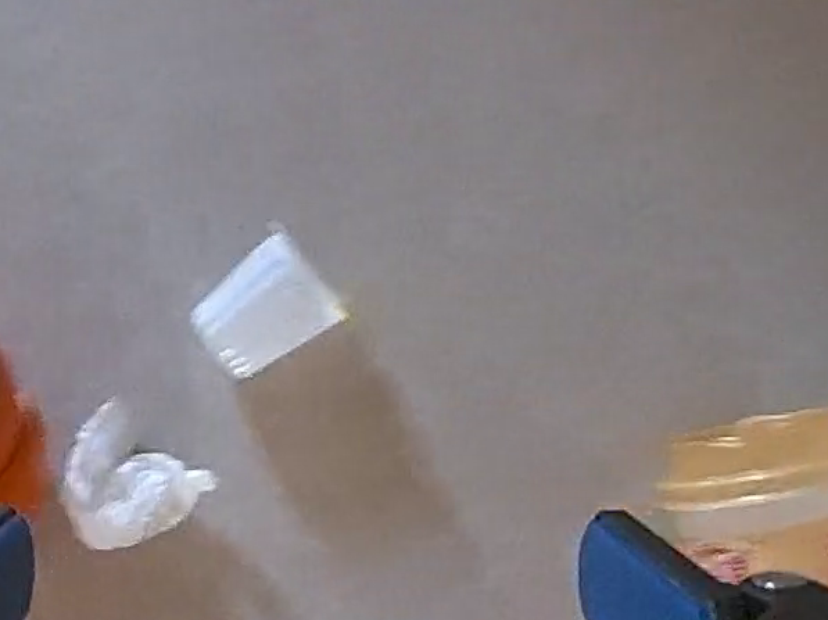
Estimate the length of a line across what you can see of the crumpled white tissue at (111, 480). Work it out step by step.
Real span ~ 5.0 cm
Edge pixels: (68, 448), (175, 529)
Span in the image = sqrt((175 - 68)**2 + (529 - 448)**2) = 134 px
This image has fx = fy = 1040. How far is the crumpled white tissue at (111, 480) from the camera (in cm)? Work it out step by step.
Distance from the camera = focal length * real span / span in the image = 1040 * 5.0 / 134 = 38.8 cm
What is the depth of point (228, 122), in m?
0.40
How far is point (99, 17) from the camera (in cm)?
41.9
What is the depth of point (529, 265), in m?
0.38
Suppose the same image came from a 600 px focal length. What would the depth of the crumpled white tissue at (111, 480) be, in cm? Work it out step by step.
Distance from the camera = focal length * real span / span in the image = 600 * 5.0 / 134 = 22.4 cm
